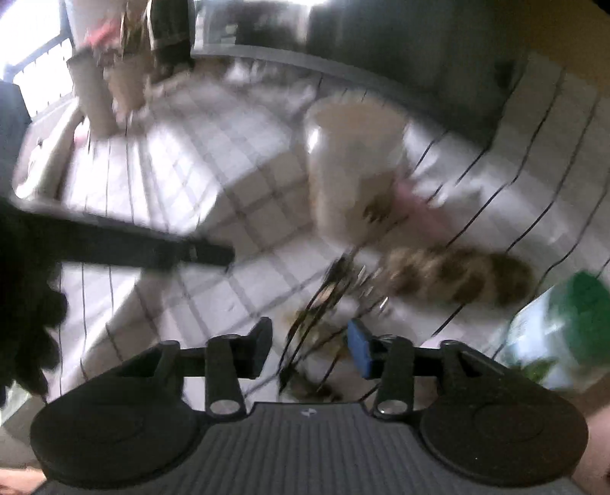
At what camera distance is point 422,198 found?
25.6 cm

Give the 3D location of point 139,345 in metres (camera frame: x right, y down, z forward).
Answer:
(-0.124, 0.065, 0.176)

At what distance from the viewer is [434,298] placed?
0.185 m

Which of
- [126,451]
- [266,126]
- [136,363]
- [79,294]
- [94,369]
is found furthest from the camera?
[266,126]

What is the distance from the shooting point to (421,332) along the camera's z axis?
183 millimetres

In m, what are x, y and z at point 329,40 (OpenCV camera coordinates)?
(0.024, -0.241, 0.249)

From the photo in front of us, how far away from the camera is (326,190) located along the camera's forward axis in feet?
0.658

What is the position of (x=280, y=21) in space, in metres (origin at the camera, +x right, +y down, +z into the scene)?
(-0.038, -0.325, 0.290)

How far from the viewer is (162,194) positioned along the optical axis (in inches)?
10.54

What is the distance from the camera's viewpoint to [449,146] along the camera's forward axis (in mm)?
263

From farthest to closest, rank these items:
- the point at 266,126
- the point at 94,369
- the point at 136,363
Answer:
the point at 266,126
the point at 94,369
the point at 136,363

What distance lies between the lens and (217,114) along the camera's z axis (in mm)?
303

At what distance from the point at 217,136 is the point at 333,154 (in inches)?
6.37

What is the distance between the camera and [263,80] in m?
0.404

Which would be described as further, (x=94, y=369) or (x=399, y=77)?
(x=399, y=77)

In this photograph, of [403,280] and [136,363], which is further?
[403,280]

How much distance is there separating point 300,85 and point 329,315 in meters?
0.352

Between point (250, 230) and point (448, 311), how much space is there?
17.5 cm

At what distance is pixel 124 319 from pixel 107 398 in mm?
166

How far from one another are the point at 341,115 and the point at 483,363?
0.164 m

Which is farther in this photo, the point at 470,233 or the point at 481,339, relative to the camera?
the point at 470,233

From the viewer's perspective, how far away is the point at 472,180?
0.241m

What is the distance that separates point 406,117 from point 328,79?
0.899ft
